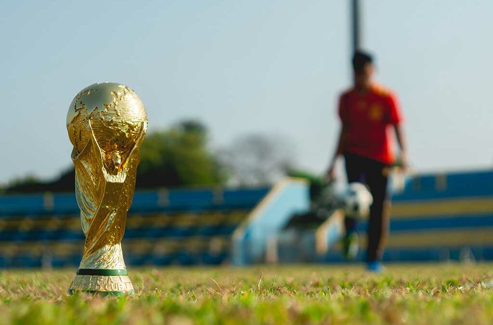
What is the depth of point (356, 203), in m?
6.27
